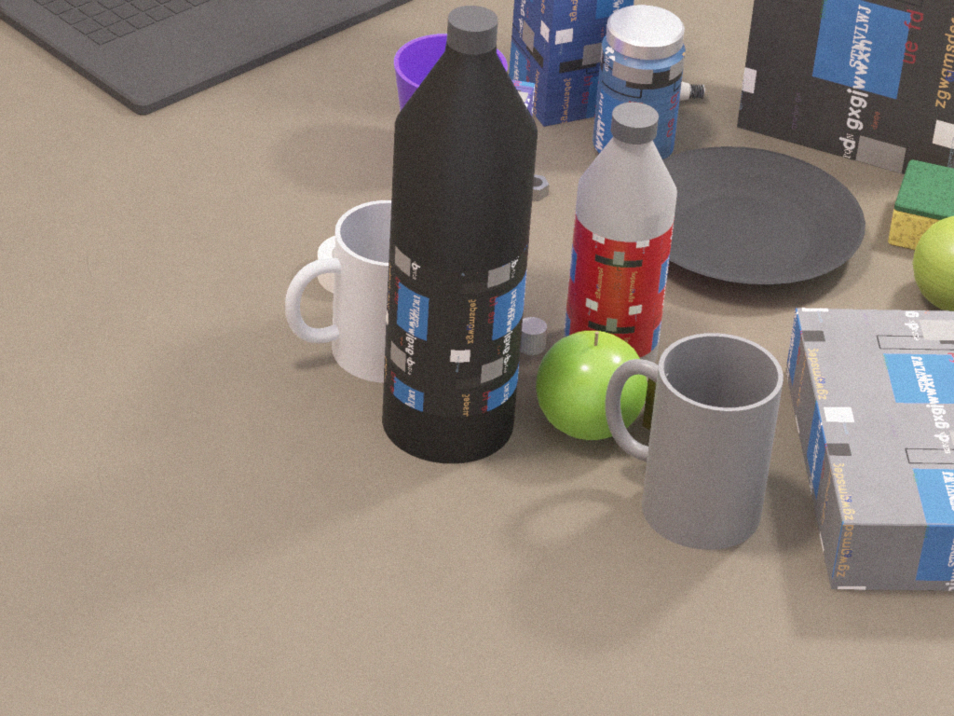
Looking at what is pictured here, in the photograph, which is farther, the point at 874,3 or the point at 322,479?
the point at 874,3

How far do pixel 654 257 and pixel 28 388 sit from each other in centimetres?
42.6

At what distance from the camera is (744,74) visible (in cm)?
207.9

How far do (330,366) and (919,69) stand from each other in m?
0.508

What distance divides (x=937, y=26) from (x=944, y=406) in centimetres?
35.6

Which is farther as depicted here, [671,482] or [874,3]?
[874,3]

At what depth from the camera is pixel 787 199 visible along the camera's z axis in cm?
202.3

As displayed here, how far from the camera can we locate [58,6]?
2.171 metres

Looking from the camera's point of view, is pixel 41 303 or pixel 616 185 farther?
pixel 41 303

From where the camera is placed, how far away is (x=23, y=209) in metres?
1.973

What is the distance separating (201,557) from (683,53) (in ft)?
1.892

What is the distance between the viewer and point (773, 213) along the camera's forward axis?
201.4cm

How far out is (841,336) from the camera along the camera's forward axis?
181.5 cm

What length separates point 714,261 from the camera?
196.2 cm

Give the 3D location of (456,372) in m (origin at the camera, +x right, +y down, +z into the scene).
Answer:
(-0.013, 0.009, 1.728)

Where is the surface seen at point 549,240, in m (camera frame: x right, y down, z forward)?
(0.053, -0.086, 1.979)

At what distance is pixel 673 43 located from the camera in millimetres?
1994
